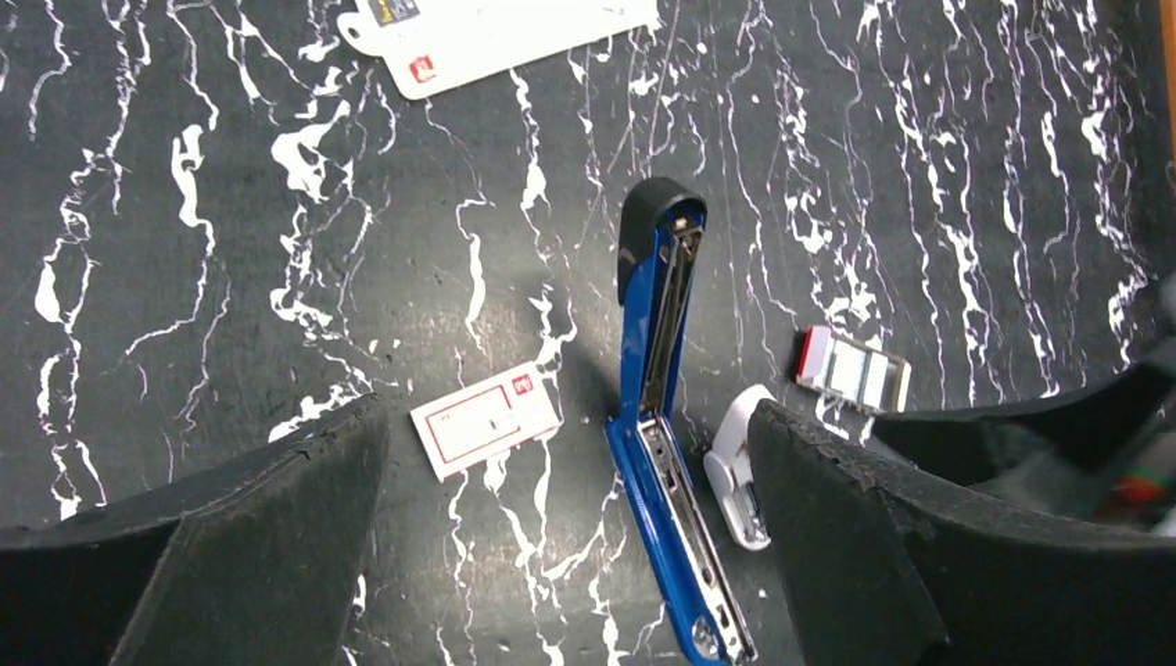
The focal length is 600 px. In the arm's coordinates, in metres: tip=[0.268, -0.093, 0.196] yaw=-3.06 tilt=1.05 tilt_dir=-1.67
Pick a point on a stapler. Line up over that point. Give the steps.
Stapler: at (653, 333)
Spot straight below the gripper: (476, 419)
Offset right in the image ≈ 0.068 m
Offset up in the image ≈ 0.038 m
Image right, in the arm's axes = (cos(yaw), sin(yaw)) = (cos(-3.06), sin(-3.06)) = (-0.997, -0.082)
Image up, in the arm's axes = (-sin(yaw), cos(yaw)) = (0.082, -0.997)
Move = offset right × image right + offset up × image up = 0.068 × (-0.997, -0.082) + 0.038 × (0.082, -0.997) = (-0.065, -0.043) m
New position = tip + move = (0.268, -0.093) + (-0.065, -0.043) = (0.203, -0.136) m
Length of the move = √((-0.065)² + (-0.043)²) = 0.078 m
Lined up already (within 0.02 m)? 0.078 ≥ 0.02, so no
